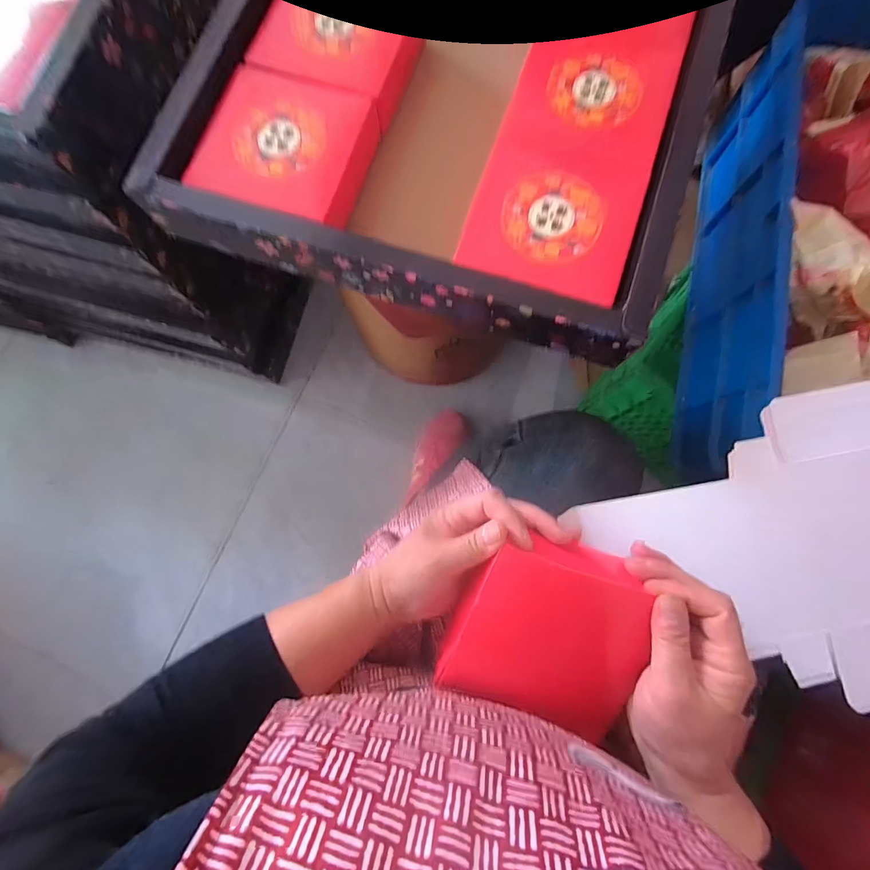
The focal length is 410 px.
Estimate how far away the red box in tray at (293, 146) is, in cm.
35.8
